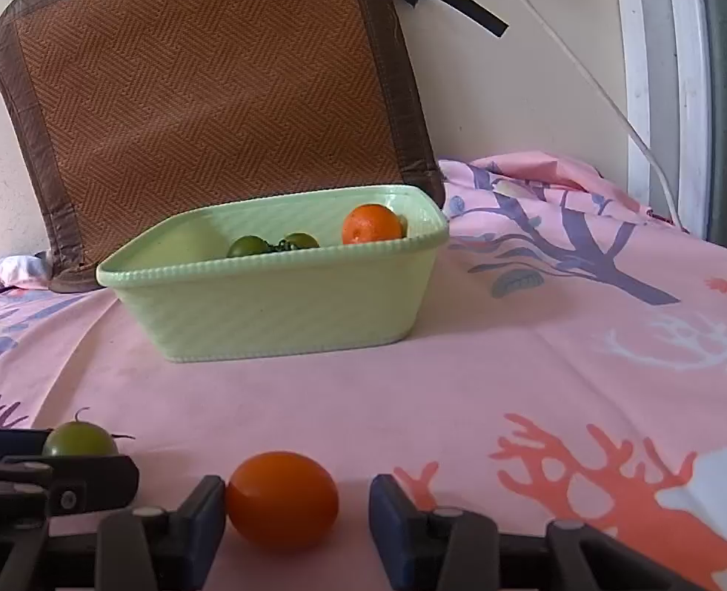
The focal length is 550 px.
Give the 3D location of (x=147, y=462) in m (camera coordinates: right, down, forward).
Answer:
(-0.079, 0.061, 0.187)

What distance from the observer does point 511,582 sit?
0.272ft

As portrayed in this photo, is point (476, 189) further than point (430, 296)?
Yes

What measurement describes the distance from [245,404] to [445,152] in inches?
15.53

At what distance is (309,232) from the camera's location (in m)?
0.382

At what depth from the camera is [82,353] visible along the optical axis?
278 millimetres

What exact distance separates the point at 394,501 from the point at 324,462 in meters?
0.077

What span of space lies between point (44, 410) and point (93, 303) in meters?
0.156

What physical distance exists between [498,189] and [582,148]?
0.478 ft

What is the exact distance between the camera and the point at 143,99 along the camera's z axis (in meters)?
0.466

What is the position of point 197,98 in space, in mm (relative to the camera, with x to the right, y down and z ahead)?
(-147, -184, 471)

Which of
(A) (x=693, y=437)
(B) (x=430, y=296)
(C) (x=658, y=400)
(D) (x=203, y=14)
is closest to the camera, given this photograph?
(A) (x=693, y=437)

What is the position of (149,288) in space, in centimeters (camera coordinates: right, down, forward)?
(-9.4, -0.4, 23.3)

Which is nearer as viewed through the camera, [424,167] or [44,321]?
[44,321]

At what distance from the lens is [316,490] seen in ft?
0.421

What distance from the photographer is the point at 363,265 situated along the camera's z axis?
9.16 inches

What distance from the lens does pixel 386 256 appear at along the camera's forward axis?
0.229 m

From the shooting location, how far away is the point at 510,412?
19.9cm

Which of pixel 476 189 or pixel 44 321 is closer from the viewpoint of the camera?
pixel 44 321

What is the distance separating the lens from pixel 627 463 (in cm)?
16.5

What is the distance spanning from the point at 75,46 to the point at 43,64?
3.8 centimetres

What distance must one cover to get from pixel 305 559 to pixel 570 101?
21.68 inches

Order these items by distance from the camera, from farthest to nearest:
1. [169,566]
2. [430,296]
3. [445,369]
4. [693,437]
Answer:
[430,296]
[445,369]
[693,437]
[169,566]
